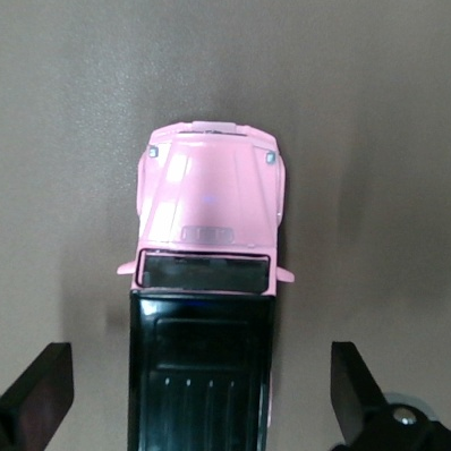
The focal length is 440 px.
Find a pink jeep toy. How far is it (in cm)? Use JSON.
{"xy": [210, 201], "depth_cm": 14.5}
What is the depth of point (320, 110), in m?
0.171
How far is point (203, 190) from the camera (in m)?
0.145
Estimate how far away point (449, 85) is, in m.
0.170
